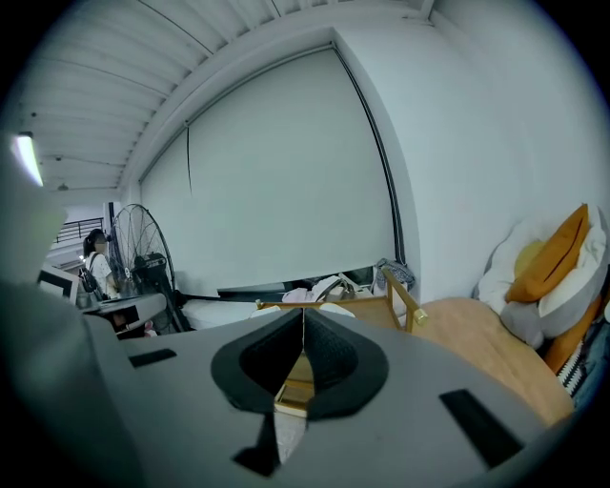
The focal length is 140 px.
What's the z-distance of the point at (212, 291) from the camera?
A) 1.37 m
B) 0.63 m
A
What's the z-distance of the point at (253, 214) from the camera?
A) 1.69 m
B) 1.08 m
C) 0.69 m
B
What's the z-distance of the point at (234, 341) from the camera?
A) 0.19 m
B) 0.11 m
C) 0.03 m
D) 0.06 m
D
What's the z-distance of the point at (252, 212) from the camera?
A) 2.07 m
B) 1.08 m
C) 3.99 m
B
